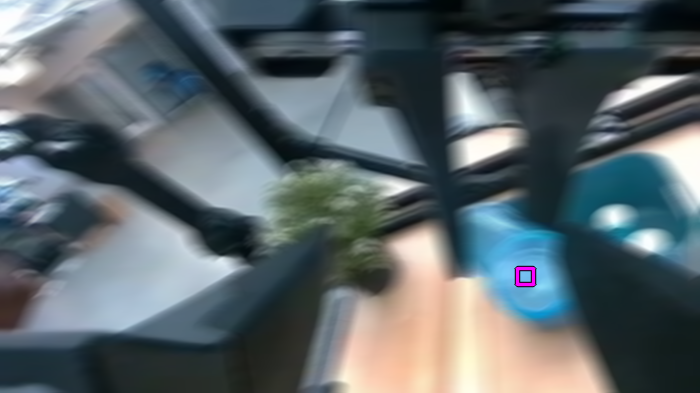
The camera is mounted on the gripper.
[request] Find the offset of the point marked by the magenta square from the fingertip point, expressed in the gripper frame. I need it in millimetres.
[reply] Move the gripper 21mm to the right, 11mm down and 1mm forward.
